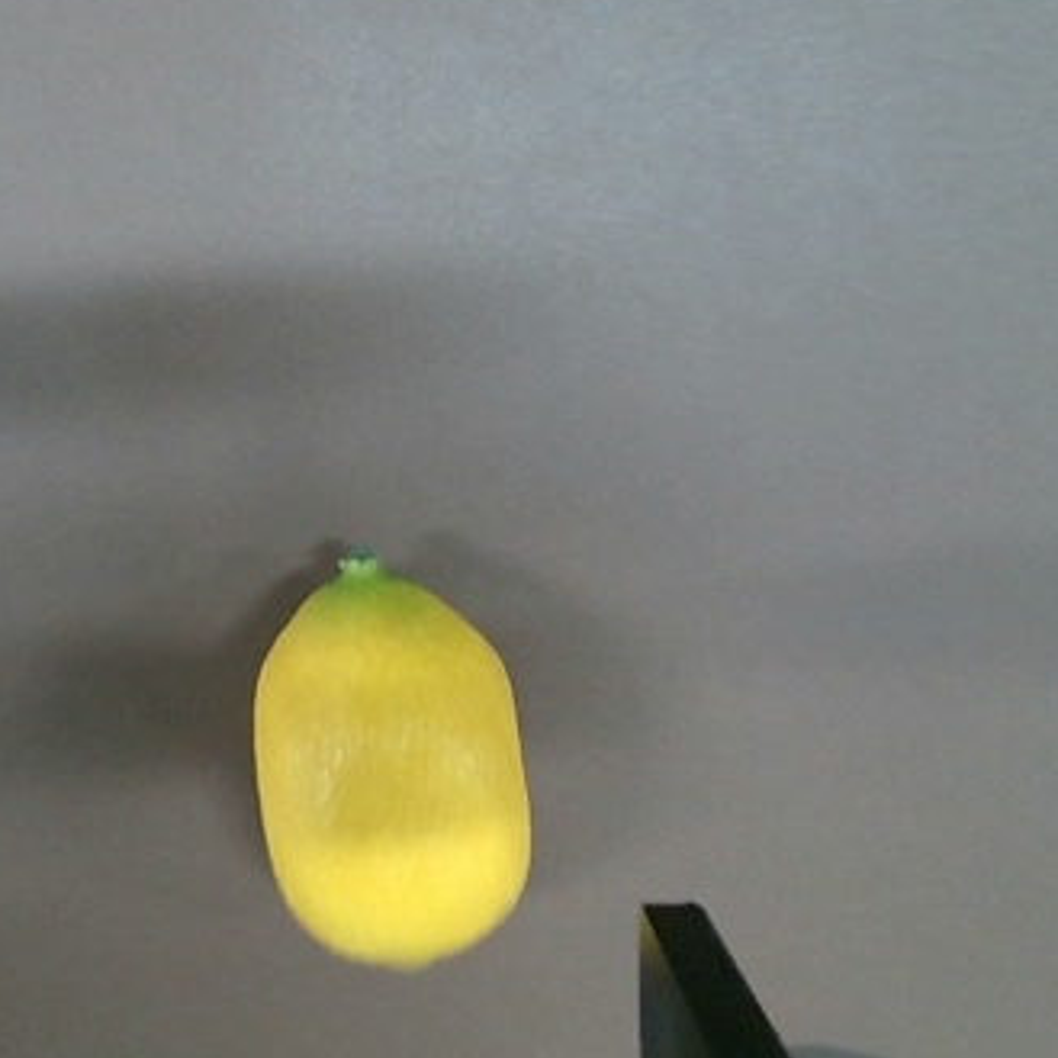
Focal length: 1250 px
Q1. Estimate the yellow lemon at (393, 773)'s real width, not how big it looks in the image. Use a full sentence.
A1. The real width of the yellow lemon at (393, 773) is roughly 59 mm.

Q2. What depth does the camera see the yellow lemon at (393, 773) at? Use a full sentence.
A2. The yellow lemon at (393, 773) appears at a camera distance of 259 mm.

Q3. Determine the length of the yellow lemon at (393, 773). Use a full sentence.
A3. Lengthwise, the yellow lemon at (393, 773) comes in at around 92 mm.

